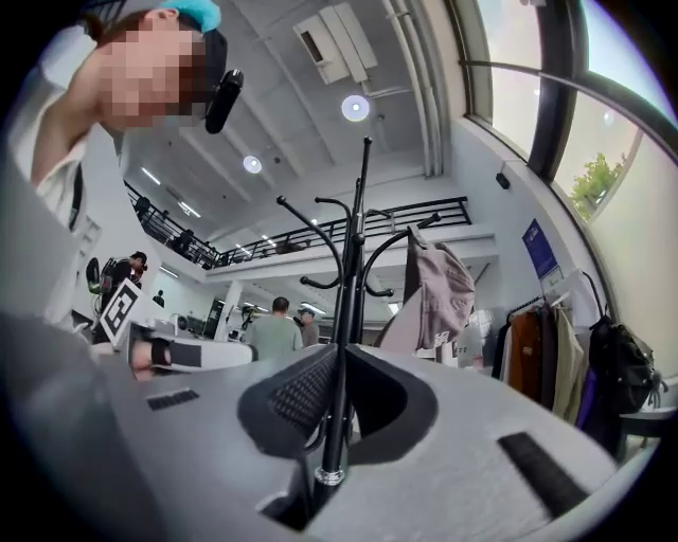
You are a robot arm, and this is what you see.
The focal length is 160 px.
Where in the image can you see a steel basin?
not in this picture
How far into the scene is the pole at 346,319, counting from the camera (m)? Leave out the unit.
0.29
